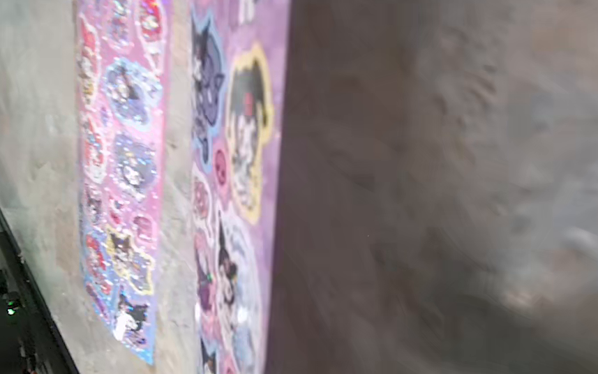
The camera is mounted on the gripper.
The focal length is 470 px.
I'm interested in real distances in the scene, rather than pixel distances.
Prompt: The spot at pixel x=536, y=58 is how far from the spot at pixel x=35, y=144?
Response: Approx. 0.279 metres.

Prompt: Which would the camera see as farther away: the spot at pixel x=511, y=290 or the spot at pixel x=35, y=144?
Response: The spot at pixel x=35, y=144.

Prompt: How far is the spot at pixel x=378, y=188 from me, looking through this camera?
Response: Approx. 0.089 metres.

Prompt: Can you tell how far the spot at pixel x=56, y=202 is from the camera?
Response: Approx. 0.259 metres.

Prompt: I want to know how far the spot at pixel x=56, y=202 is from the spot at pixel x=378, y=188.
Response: Approx. 0.231 metres.

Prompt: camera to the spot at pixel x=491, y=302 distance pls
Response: Approx. 0.079 metres.

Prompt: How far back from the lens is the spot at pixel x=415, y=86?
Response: Approx. 0.080 metres.

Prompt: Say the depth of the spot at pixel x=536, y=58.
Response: Approx. 0.068 metres.

